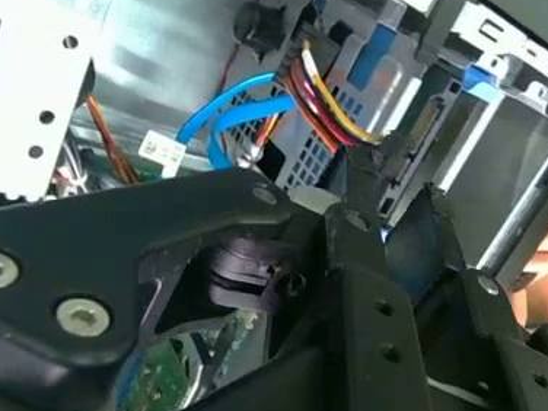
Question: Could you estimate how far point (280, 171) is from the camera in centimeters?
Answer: approximately 28.3 centimetres

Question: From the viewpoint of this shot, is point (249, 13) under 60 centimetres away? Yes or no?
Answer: yes

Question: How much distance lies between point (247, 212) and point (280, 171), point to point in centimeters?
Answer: approximately 17.8 centimetres

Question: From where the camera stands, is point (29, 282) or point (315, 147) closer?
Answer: point (29, 282)

